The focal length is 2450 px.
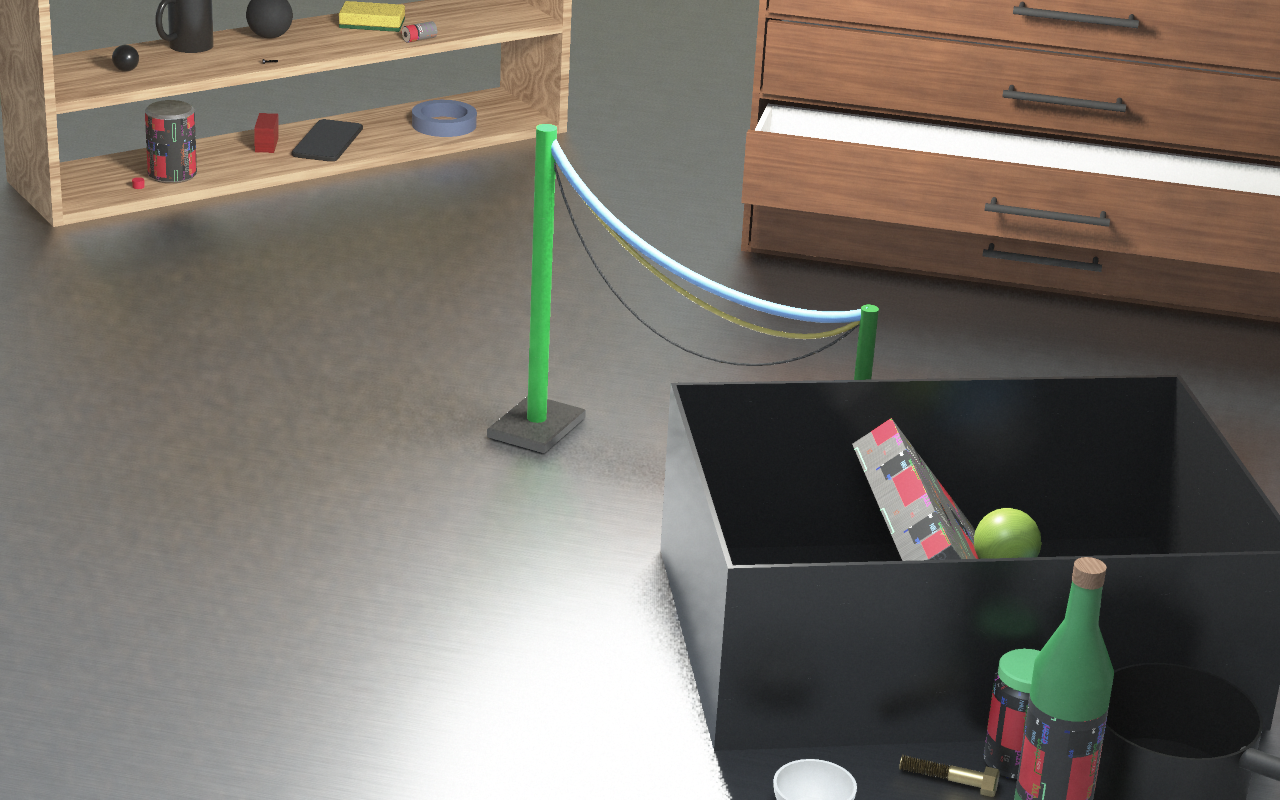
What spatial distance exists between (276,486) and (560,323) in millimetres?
588

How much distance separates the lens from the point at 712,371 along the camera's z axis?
3286mm

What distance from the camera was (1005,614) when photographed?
248.6 cm

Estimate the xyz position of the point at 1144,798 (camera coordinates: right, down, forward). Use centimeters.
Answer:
(49.8, 39.4, 241.7)

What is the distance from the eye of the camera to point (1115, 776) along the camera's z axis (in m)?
2.431

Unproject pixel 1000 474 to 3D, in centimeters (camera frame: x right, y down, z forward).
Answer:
(42.4, 8.8, 287.5)

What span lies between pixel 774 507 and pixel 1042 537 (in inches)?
13.13

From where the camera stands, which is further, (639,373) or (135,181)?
(135,181)

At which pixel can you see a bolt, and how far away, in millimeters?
(954, 774), 2474 millimeters

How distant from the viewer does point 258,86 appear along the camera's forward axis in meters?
4.153

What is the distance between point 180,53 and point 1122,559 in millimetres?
1862

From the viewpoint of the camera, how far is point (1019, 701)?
2.450 m

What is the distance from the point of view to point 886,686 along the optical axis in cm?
250.9

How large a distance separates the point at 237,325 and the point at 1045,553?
115.5cm

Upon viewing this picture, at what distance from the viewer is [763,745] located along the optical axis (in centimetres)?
252.3

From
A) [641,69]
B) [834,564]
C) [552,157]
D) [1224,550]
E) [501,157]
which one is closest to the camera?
[834,564]

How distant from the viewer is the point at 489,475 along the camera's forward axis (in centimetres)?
300.5

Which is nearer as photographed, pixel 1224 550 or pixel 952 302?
pixel 1224 550
